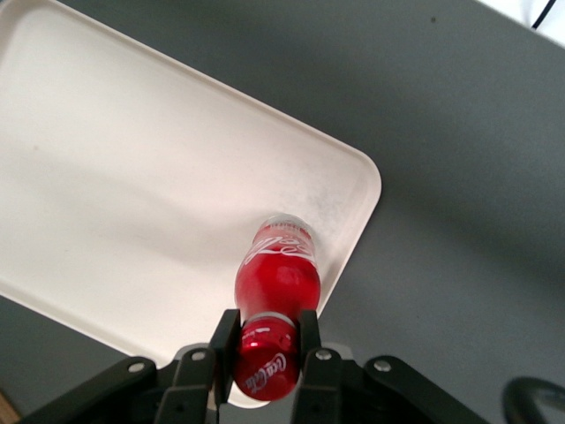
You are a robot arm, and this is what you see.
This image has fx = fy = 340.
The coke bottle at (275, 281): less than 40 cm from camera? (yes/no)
yes
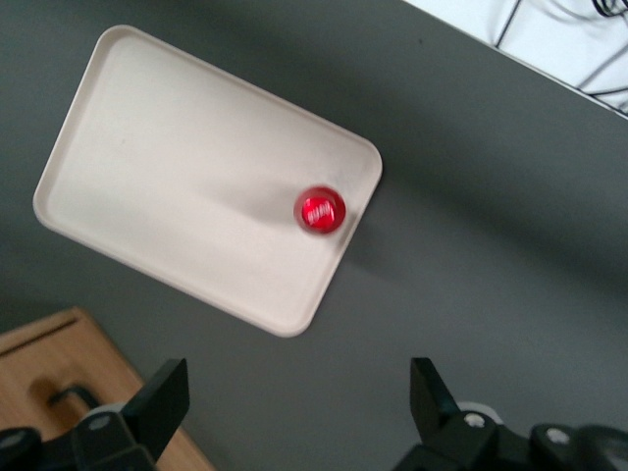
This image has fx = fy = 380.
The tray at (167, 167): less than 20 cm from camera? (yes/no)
no
